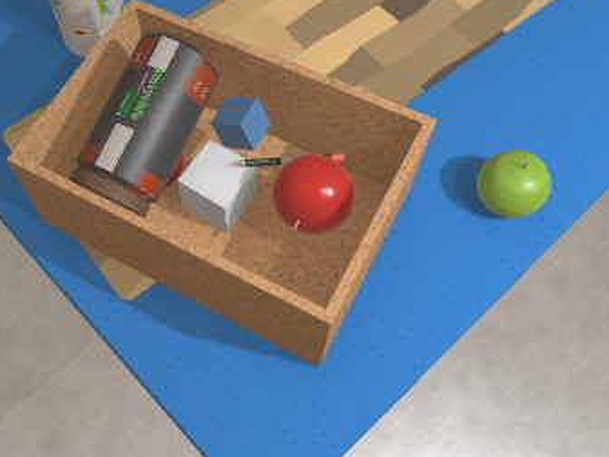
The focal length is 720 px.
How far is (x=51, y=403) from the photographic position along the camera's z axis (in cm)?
149.5

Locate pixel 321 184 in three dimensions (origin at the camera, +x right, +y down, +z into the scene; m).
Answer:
(0.014, -0.037, 0.603)

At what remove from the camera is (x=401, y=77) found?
2.566 ft

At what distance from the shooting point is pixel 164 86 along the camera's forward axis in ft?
1.913

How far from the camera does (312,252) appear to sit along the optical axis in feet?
2.249

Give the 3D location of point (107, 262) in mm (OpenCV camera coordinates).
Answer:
(-187, 32, 671)

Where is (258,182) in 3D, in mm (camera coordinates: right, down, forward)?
(-46, -46, 715)

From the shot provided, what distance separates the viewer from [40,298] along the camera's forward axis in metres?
1.593

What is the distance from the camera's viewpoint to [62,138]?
632 mm

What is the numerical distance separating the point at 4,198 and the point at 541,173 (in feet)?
1.677

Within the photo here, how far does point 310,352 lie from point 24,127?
38.4 centimetres

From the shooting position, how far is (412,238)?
2.312 feet

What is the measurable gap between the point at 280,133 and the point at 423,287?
0.204m

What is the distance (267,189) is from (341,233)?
0.084 m

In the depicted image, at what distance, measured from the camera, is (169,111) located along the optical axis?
23.06 inches

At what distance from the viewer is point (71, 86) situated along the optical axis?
0.612m
